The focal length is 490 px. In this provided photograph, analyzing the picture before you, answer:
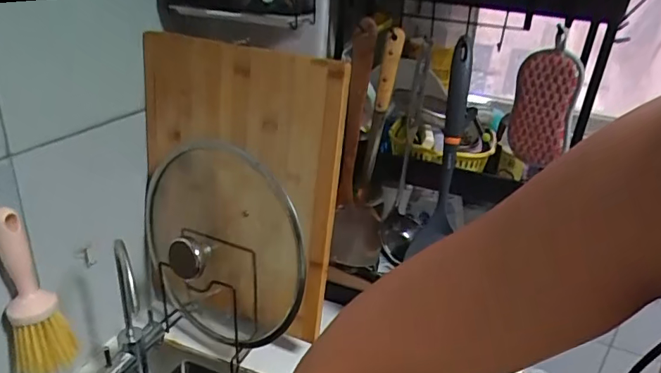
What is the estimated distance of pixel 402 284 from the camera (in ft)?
0.905

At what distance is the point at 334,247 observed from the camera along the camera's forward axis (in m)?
0.768

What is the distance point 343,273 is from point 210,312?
0.757 ft

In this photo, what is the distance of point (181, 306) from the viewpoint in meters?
0.784

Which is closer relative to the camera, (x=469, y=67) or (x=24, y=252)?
(x=24, y=252)

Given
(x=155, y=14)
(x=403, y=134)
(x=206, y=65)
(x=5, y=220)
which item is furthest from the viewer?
(x=403, y=134)

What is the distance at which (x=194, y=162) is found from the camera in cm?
70.4

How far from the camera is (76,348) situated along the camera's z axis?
24.19 inches

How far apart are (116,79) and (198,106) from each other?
0.159 metres

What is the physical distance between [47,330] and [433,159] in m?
0.549

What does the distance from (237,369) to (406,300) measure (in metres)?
0.536

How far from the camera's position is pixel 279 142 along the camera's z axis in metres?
0.641

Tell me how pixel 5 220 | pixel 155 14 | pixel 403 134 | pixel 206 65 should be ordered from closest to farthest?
1. pixel 5 220
2. pixel 206 65
3. pixel 155 14
4. pixel 403 134

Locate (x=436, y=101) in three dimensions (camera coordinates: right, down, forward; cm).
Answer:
(17.7, -14.1, 81.0)

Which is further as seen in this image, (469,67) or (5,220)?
(469,67)

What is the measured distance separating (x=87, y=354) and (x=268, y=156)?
15.93 inches

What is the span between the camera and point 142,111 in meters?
0.720

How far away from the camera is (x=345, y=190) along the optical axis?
760mm

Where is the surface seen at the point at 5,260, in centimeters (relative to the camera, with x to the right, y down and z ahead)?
(-35.9, 8.2, 54.3)

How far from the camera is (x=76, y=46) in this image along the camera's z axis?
0.703m

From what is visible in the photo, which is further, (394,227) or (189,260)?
(394,227)

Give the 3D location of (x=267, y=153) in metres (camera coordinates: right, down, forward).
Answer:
(-0.086, -0.045, 0.666)

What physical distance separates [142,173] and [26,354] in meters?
0.288
